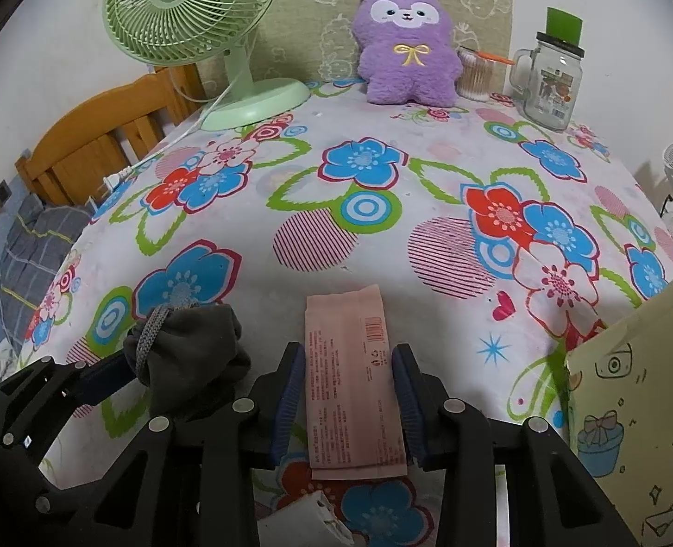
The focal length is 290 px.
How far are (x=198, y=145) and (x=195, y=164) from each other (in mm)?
56

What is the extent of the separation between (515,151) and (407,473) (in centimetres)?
29.9

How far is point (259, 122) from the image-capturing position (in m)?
0.318

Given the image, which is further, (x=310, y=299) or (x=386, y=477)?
(x=310, y=299)

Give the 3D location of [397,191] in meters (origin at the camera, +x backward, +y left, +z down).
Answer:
(-0.203, -0.045, -0.061)

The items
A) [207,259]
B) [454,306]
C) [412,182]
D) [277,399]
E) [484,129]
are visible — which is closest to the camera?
[277,399]

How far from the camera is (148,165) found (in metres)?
0.299

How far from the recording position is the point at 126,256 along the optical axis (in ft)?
0.643

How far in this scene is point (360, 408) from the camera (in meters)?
0.109

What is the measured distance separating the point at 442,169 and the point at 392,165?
43mm

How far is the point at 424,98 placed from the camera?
0.987 ft

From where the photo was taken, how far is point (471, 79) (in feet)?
1.021

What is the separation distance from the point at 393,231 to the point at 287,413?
13.0 cm

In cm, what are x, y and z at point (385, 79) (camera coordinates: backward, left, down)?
(-29.1, -5.7, -24.0)

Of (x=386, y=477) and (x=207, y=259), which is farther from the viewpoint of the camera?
(x=207, y=259)

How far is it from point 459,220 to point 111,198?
1.238ft

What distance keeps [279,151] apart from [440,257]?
7.43 inches

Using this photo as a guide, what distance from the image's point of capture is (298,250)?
17.6 centimetres

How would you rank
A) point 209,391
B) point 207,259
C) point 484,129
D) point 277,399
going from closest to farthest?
1. point 277,399
2. point 209,391
3. point 207,259
4. point 484,129

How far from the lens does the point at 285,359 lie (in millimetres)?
106

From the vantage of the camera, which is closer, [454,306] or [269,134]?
[454,306]

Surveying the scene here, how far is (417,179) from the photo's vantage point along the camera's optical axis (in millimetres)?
209

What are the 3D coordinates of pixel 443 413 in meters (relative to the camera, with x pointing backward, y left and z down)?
(-0.071, -0.031, 0.040)
